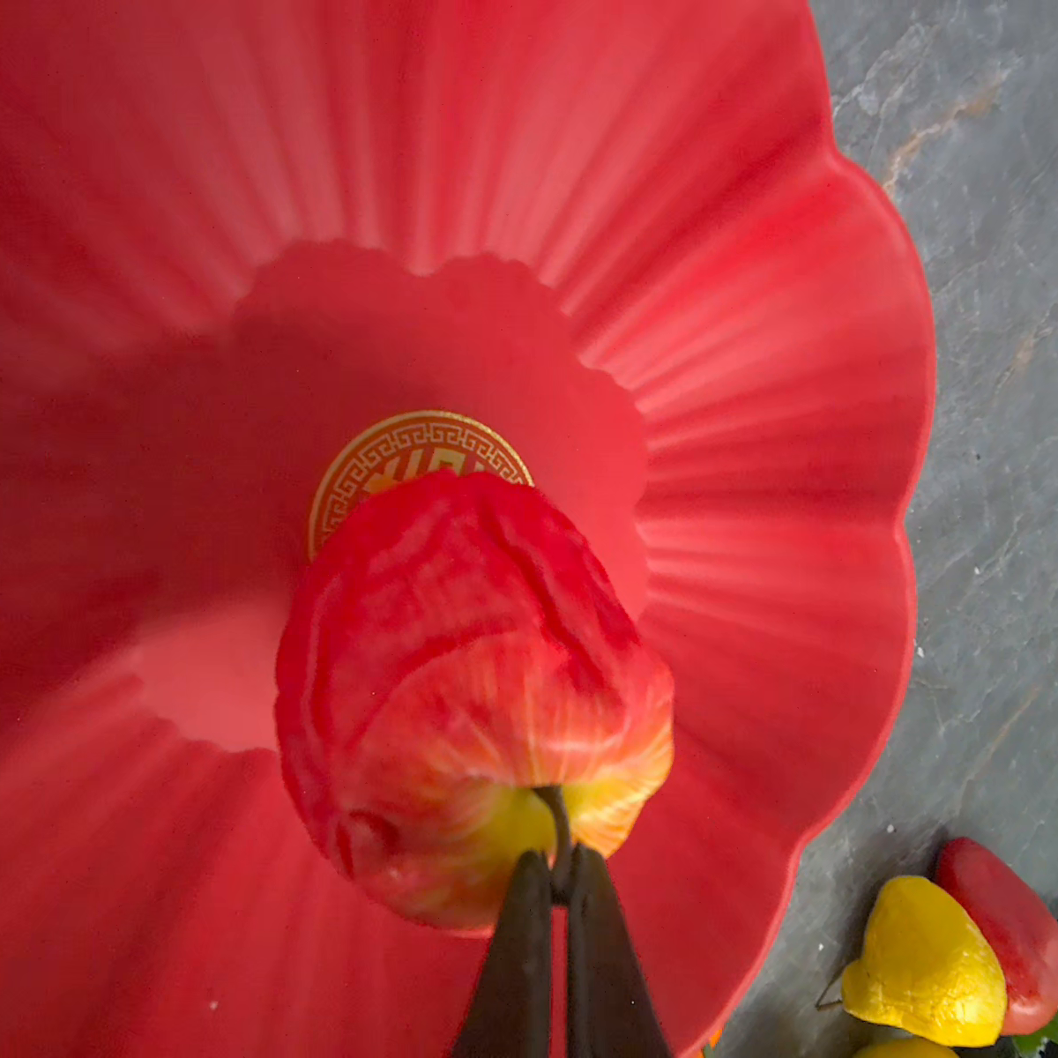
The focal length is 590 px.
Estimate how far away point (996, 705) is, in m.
0.301
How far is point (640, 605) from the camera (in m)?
0.183
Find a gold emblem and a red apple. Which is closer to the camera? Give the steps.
Gold emblem: at (361, 458), depth ≈ 13.9 cm
Red apple: at (464, 677), depth ≈ 8.1 cm
Depths: 8.1 < 13.9
Answer: red apple
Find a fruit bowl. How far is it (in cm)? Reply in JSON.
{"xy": [819, 440], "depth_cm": 16.2}
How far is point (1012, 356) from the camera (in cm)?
26.4
